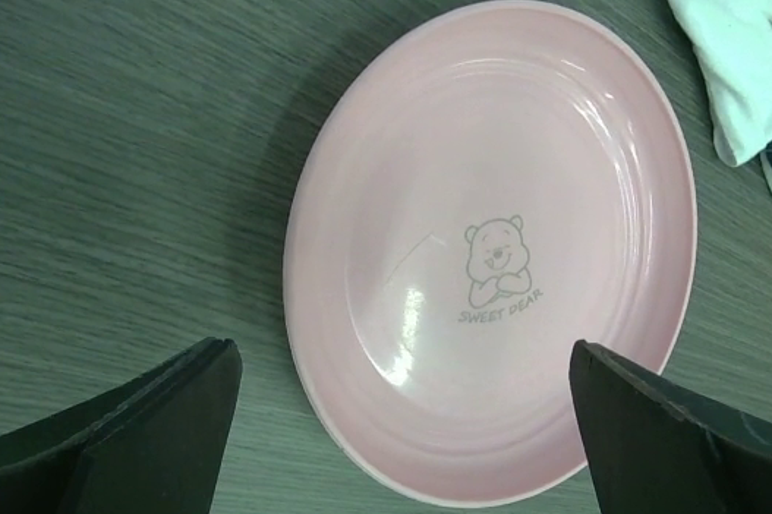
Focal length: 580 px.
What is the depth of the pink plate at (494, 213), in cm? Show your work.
True span ≈ 19.3 cm
Edge pixels: (490, 3), (490, 504)
Span in pixels = 504 − 3 = 501 px
Depth = focal length × true span ÷ span in pixels = 580 × 19.3 ÷ 501 = 22.3 cm
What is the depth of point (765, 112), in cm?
29.6
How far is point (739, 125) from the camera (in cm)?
29.1
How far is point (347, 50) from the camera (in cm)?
20.6
